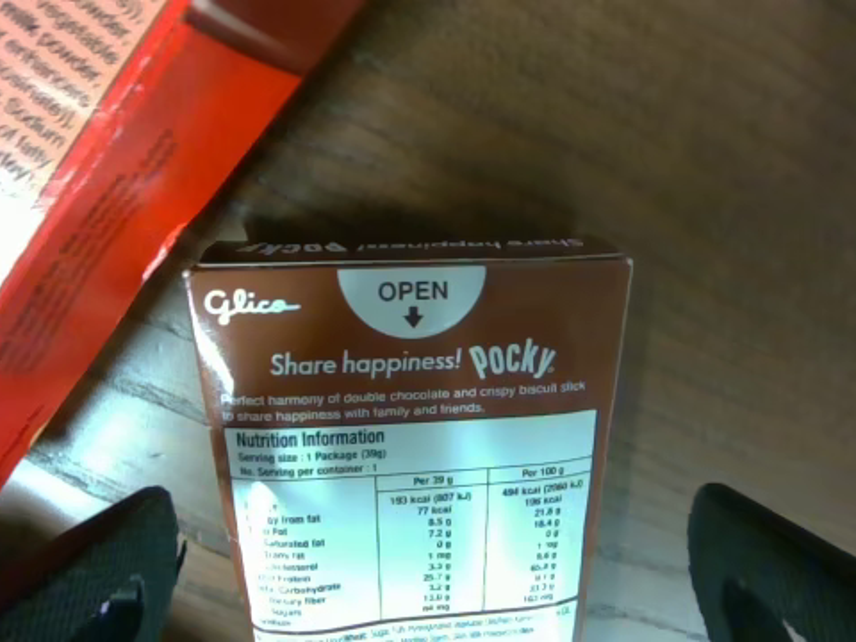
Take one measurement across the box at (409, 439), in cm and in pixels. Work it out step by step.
True span ~ 7.4 cm
Opposite edges: (212, 441), (606, 439)
Span in pixels = sqrt((606 - 212)**2 + (441 - 439)**2) = 394 px
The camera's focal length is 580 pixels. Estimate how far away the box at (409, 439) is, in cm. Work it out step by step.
Distance from the camera = focal length * true span / span in pixels = 580 * 7.4 / 394 = 10.9 cm
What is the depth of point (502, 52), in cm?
11.3
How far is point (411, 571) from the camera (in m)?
0.12
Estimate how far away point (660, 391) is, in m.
0.14
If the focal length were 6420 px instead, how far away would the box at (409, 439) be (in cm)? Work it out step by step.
Distance from the camera = focal length * true span / span in pixels = 6420 * 7.4 / 394 = 120.6 cm
